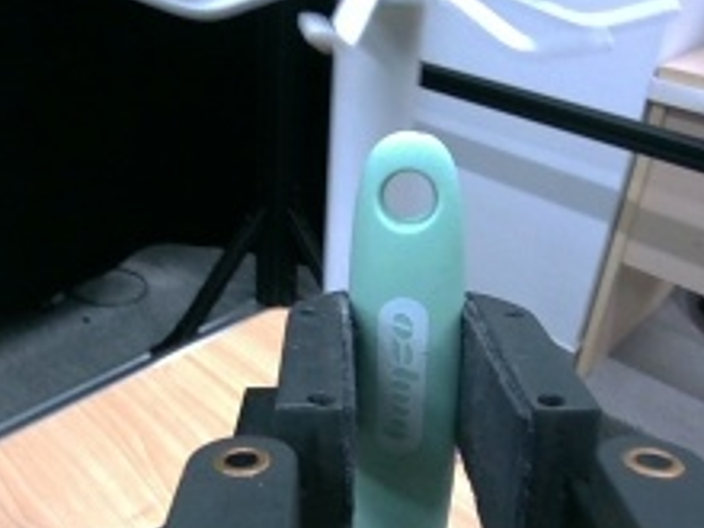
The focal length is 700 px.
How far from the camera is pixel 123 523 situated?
50.9 cm

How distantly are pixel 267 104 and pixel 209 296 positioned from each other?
46.8 centimetres

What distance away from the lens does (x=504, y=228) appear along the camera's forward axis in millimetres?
1588

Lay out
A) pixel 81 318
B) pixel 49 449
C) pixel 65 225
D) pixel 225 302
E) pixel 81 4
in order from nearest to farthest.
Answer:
pixel 49 449, pixel 81 4, pixel 65 225, pixel 81 318, pixel 225 302

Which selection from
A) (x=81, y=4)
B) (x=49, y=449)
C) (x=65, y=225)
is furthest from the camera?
(x=65, y=225)

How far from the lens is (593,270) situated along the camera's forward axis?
1.475m

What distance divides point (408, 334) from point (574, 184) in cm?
142.0

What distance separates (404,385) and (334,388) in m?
0.028

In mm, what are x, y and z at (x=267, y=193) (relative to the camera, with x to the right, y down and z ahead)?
(-189, -155, 1562)

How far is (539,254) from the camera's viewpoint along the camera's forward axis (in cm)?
154.9

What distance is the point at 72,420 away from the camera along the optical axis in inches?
23.64

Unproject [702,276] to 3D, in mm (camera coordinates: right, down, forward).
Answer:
(684, 26, 1360)

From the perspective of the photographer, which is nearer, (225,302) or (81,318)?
(81,318)

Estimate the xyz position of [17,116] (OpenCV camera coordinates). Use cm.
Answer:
(-65.0, -28.5, 135.7)

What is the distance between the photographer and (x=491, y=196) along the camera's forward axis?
158.7 centimetres

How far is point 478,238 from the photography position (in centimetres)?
164.7

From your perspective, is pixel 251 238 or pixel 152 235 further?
pixel 152 235

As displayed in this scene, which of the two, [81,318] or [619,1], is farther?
[81,318]

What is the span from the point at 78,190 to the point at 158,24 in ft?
1.315

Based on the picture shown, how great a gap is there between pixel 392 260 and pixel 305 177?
4.947 ft

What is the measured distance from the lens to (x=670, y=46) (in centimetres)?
127.0

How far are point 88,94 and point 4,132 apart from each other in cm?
19.2

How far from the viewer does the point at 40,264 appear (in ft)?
4.999
